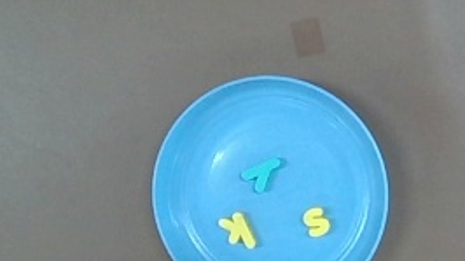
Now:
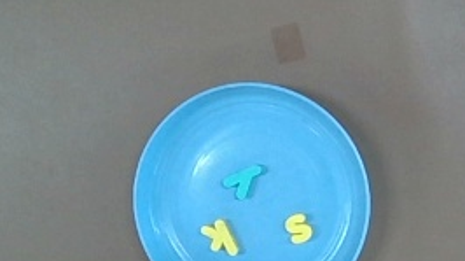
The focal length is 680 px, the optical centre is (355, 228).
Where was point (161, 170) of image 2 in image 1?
[180, 163]
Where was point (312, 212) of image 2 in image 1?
[329, 206]
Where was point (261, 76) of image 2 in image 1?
[280, 69]
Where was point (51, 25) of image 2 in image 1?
[72, 17]
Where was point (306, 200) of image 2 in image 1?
[324, 194]
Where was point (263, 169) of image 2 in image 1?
[281, 162]
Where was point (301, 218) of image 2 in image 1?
[319, 211]
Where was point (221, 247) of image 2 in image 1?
[238, 240]
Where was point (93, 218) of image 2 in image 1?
[111, 209]
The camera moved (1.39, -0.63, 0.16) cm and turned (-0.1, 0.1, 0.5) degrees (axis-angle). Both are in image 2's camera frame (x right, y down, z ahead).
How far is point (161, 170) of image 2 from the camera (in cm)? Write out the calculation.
Same point in image 1: (180, 163)
Lens distortion: small
Corrected for the turn = (180, 163) rotated by (0.1, -0.1, -0.5) degrees = (178, 163)
Shift in x = 178 - 161 = 17 px
Pixels from centre = 178 - 355 = -177 px
Depth = (focal length * move right - pixels from centre * move ahead) / shift = (680 * 1.39 - (-177) * 0.16) / 17 = (945.2 - (-28.32)) / 17 = 973.52 / 17 = 57.3 cm
